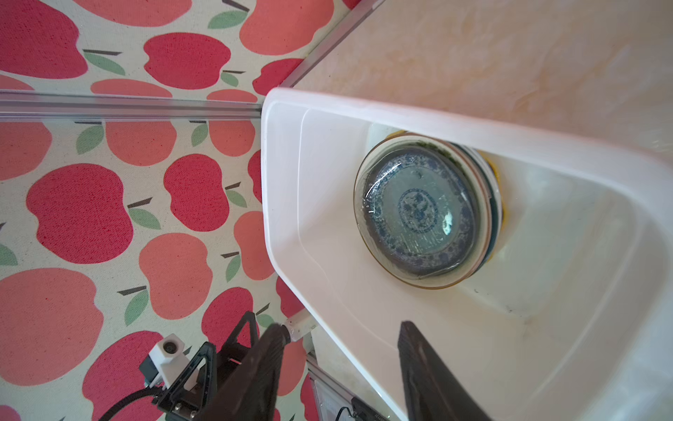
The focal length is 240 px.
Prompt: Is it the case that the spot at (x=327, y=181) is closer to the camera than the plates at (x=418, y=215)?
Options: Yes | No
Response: No

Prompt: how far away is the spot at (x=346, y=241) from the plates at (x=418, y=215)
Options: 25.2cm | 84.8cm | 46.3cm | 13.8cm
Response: 13.8cm

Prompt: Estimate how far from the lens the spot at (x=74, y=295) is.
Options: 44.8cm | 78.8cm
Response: 44.8cm

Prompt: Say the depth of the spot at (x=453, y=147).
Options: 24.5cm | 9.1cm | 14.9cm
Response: 24.5cm

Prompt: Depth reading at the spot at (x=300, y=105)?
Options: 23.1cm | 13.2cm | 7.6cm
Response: 23.1cm

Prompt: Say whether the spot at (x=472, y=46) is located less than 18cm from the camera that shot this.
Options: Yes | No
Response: No

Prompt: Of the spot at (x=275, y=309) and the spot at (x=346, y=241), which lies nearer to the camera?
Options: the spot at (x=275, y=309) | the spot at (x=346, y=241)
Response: the spot at (x=346, y=241)

